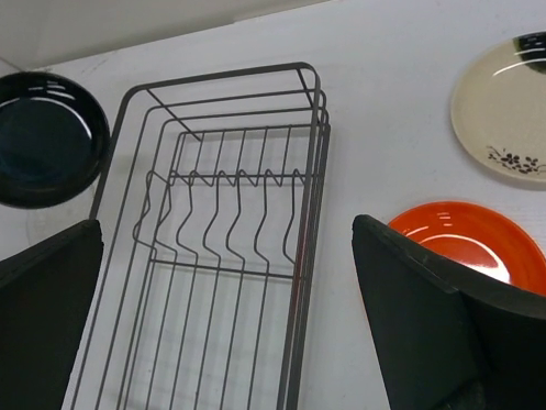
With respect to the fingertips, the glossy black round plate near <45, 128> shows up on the left side of the frame.
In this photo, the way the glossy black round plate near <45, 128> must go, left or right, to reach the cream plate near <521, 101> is right.
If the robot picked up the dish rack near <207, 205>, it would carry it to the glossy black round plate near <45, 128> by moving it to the left in the frame.
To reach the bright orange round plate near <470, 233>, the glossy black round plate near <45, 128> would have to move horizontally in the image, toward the right.
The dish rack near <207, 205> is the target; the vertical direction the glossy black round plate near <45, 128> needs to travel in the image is down.
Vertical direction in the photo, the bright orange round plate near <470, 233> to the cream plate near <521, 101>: up.
